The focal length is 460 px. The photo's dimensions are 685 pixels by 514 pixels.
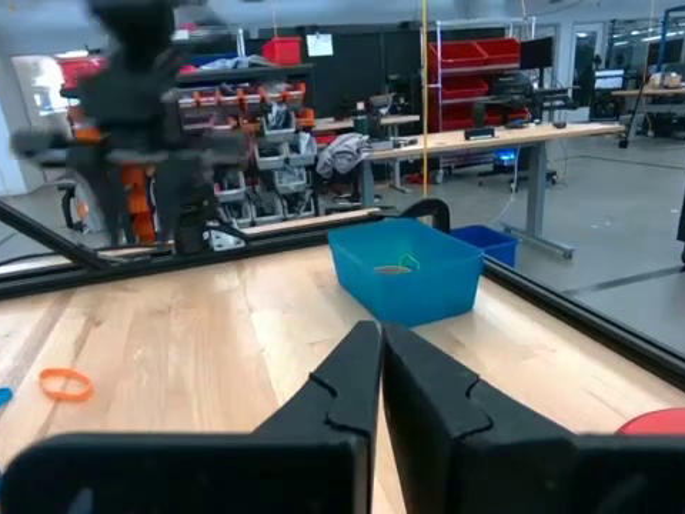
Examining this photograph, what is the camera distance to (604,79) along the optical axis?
16.261 feet

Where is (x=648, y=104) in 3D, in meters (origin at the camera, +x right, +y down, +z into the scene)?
(3.377, -1.679, 5.142)

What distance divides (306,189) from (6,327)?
72.35 inches

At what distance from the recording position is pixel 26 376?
0.451 metres

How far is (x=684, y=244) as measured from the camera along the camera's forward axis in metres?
2.865

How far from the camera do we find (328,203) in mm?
2593

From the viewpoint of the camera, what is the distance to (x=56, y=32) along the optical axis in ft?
14.620

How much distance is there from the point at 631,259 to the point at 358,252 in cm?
270.1

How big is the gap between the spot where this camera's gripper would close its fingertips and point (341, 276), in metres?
0.488

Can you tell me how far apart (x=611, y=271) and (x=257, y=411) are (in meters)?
2.718

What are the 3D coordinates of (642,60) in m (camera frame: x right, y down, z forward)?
(3.158, -2.066, 4.900)

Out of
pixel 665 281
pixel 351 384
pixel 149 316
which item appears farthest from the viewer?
pixel 665 281

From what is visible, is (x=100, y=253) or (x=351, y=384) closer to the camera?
(x=351, y=384)

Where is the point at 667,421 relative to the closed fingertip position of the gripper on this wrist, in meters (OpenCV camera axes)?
(0.201, 0.087, 0.189)

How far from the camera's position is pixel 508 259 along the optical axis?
254.9 centimetres

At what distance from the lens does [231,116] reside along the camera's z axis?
2230 mm

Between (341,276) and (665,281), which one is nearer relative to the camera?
(341,276)

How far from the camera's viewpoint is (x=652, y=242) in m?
2.983

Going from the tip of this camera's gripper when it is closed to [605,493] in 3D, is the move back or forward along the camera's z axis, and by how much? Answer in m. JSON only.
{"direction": "back", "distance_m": 0.074}

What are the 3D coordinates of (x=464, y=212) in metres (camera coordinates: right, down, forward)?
(0.948, -0.351, 3.624)

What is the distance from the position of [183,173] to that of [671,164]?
5.747 metres

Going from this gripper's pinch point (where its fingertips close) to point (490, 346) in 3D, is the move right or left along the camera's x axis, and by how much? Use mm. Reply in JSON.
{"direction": "right", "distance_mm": 133}

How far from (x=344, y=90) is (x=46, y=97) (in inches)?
119.69

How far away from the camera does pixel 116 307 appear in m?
0.596

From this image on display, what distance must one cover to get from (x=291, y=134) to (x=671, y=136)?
17.432ft

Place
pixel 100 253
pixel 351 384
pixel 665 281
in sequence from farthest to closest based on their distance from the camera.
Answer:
pixel 665 281
pixel 100 253
pixel 351 384
